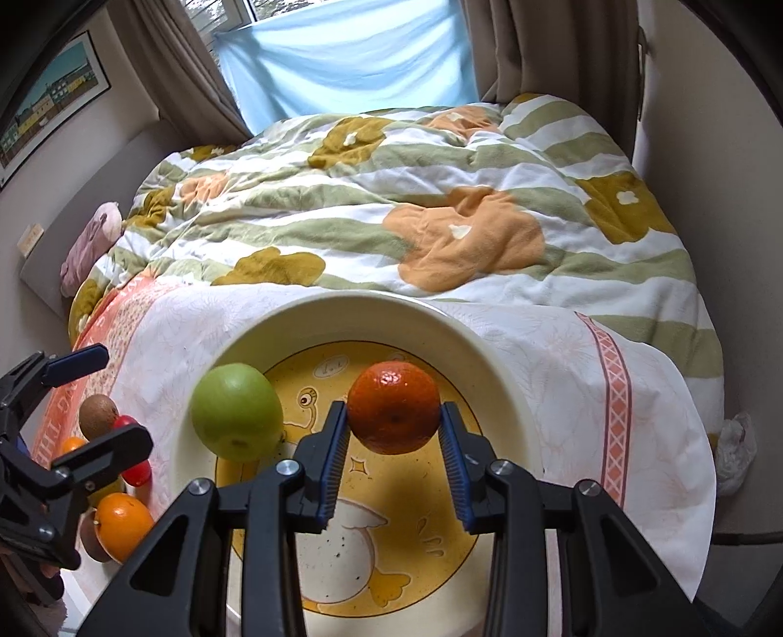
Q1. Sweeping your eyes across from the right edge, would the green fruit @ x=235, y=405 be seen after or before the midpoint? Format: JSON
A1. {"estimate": "after"}

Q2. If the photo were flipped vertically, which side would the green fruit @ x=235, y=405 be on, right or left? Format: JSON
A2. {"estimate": "left"}

